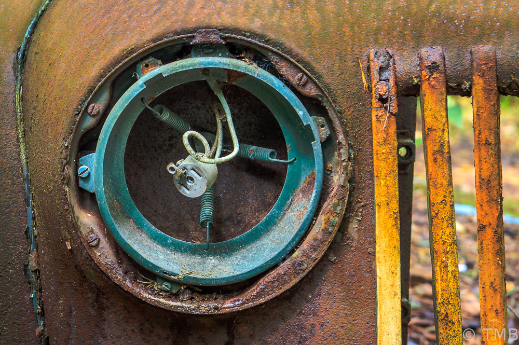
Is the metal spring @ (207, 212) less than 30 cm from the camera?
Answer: No.
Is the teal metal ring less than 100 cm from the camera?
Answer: Yes.
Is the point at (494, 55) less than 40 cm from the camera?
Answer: No.
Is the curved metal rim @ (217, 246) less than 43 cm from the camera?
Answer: No.
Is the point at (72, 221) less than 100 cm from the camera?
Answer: Yes.
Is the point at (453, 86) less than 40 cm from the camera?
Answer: No.
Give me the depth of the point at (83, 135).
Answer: 57.2 cm.
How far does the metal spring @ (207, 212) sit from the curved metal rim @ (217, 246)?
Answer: 3.0 cm.
